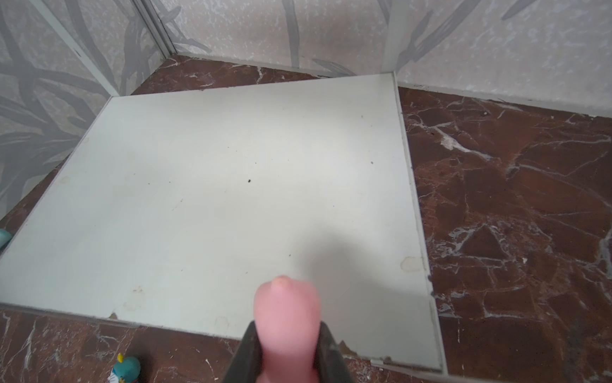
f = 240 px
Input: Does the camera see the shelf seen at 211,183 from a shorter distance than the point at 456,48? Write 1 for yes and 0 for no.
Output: 1
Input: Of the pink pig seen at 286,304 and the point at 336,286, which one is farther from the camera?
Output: the point at 336,286
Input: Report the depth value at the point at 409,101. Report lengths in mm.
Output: 424 millimetres
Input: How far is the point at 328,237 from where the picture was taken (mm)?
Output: 141 millimetres
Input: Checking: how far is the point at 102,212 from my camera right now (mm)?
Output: 168 millimetres
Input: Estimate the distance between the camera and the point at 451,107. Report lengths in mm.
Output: 407 millimetres
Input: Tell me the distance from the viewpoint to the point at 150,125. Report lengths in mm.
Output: 214 millimetres
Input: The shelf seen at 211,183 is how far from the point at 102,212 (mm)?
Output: 87 millimetres
